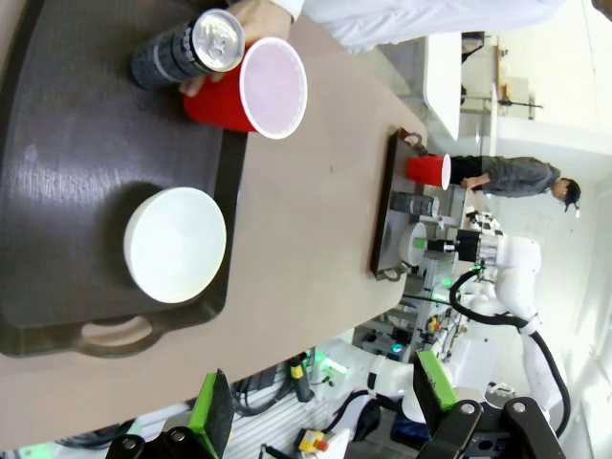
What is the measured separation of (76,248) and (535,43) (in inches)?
227.12

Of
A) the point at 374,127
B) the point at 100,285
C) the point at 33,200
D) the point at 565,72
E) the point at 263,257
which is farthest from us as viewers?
the point at 565,72

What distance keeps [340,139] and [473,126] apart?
15.373 feet

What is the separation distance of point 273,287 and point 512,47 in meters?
5.42

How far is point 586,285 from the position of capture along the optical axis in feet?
12.45

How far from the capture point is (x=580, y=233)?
3.84m

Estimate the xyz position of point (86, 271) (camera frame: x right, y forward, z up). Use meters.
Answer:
(-0.219, 0.312, -0.035)

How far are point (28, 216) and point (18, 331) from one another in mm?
113

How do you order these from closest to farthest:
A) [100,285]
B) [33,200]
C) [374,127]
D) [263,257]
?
[33,200]
[100,285]
[263,257]
[374,127]

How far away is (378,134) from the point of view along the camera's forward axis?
0.95 meters

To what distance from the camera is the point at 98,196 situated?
308 millimetres

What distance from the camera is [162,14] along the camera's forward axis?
12.05 inches

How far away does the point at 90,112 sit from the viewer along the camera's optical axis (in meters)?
0.28

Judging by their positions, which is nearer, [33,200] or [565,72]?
[33,200]

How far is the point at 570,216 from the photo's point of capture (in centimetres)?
390.7

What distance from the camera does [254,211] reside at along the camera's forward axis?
55.5cm

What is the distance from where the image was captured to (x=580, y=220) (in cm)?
381.6

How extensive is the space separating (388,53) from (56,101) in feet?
6.59

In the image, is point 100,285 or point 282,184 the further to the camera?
point 282,184

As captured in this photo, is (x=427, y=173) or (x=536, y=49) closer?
(x=427, y=173)

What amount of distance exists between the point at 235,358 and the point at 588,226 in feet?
17.56

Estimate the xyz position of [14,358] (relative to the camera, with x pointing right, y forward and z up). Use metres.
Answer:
(-0.265, 0.231, -0.113)

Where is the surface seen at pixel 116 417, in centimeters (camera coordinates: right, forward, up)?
(-24.0, 37.0, -23.8)
